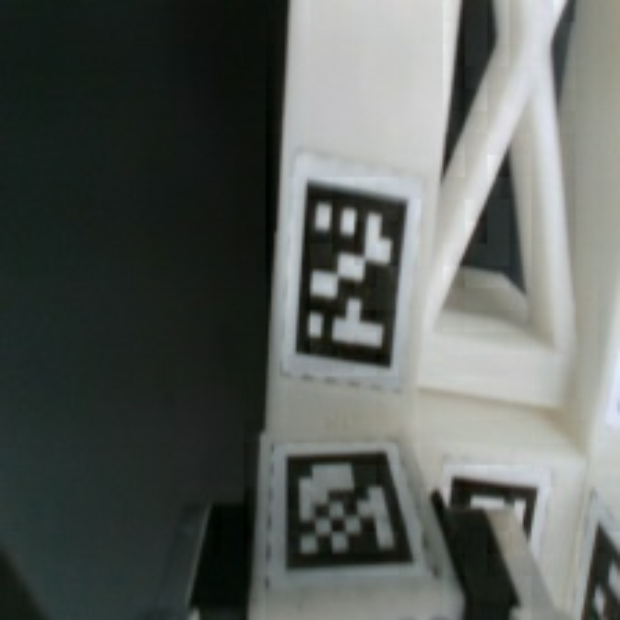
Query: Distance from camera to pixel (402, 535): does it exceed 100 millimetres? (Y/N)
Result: N
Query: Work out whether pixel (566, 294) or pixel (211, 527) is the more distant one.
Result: pixel (566, 294)
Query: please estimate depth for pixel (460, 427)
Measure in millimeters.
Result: around 96 millimetres
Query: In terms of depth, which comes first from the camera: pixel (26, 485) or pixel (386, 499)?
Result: pixel (386, 499)
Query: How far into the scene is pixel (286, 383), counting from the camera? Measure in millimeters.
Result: around 91 millimetres
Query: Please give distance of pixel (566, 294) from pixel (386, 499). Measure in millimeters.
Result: around 55 millimetres
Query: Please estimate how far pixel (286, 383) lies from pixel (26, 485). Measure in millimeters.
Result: around 164 millimetres
